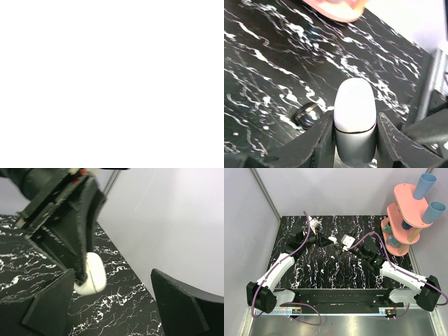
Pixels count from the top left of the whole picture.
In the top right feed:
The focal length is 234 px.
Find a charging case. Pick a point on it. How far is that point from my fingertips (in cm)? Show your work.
Where the fingertips would meet: pixel (355, 117), depth ~ 14.9 cm
Charging case: pixel (354, 97), depth ~ 12.6 cm
Forward = object depth - fingertip depth = 12.6 - 14.9 = -2.3 cm
Right of the fingertips ~ 0.0 cm
Down from the fingertips ~ -1.4 cm
Distance = sqrt(forward**2 + right**2 + down**2) = sqrt((-2.3)**2 + 0.0**2 + (-1.4)**2) = 2.7 cm
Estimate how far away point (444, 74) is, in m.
0.768
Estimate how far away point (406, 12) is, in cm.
78.6
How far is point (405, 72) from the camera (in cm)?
67.9
